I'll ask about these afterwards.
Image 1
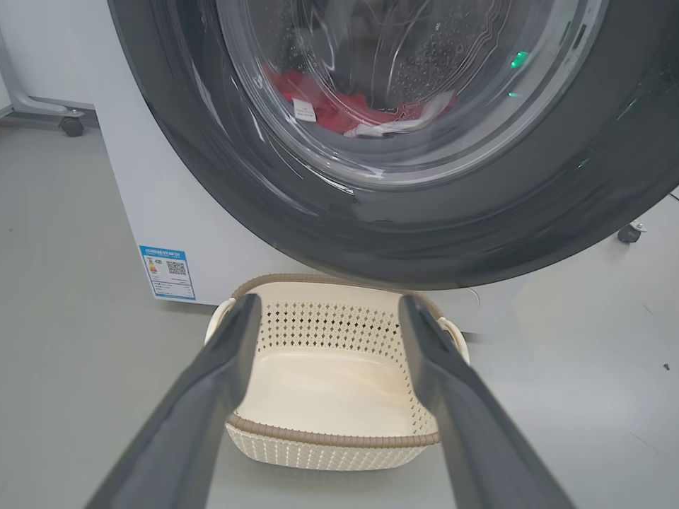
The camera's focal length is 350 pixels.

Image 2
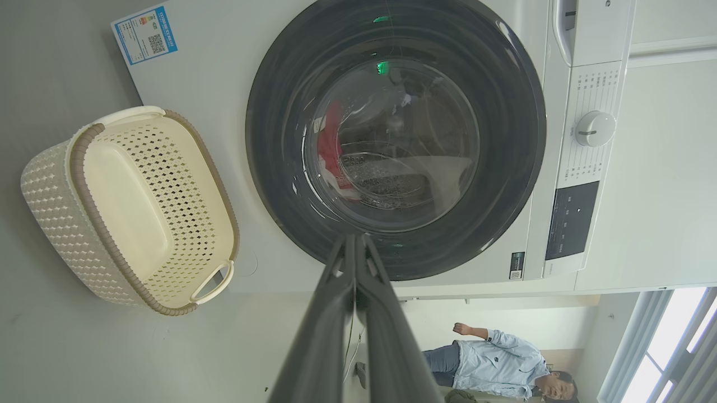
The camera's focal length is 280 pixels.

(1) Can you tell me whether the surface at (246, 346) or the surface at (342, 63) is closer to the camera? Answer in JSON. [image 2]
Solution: {"answer": "surface at (342, 63)"}
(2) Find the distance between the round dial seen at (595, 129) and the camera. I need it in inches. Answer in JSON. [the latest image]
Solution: {"answer_in": 13.8}
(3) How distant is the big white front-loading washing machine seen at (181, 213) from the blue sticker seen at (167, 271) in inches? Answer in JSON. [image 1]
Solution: {"answer_in": 4.3}
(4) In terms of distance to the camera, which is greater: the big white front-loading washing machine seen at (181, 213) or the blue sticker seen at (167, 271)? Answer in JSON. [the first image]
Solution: {"answer": "blue sticker"}
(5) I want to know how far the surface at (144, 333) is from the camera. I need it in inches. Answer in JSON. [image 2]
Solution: {"answer_in": 17.3}
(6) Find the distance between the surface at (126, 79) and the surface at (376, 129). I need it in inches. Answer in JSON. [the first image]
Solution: {"answer_in": 9.4}
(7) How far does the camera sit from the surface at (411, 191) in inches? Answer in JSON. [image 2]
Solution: {"answer_in": 19.4}
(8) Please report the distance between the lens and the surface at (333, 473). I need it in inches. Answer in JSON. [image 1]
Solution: {"answer_in": 15.5}
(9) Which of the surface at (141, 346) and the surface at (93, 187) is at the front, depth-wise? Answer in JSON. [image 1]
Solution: {"answer": "surface at (141, 346)"}
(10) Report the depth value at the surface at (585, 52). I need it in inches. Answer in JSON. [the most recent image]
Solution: {"answer_in": 12.6}
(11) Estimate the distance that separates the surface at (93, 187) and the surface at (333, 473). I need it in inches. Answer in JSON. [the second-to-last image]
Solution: {"answer_in": 27.3}
